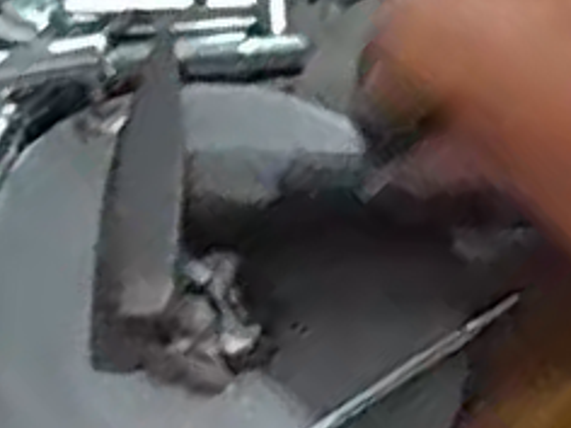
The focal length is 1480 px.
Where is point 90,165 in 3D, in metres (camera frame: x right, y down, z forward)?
(-0.048, -0.012, 0.367)

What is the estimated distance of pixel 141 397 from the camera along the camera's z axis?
34.2 cm

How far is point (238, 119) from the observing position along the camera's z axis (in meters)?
0.368

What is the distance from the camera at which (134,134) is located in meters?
0.369

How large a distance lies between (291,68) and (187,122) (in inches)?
1.46

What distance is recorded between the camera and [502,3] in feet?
0.881

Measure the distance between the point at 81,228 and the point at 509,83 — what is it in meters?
0.132

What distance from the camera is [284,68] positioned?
38.9 centimetres

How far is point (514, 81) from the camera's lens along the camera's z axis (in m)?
0.267

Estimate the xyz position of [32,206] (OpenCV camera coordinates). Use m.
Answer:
(-0.062, -0.002, 0.363)

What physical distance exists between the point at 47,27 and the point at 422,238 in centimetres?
11.1

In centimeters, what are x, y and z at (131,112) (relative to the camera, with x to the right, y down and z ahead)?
(-3.9, -2.6, 37.3)

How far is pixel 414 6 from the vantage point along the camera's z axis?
0.928 feet

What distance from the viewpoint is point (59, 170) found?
14.45 inches

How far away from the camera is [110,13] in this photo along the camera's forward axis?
1.256 ft
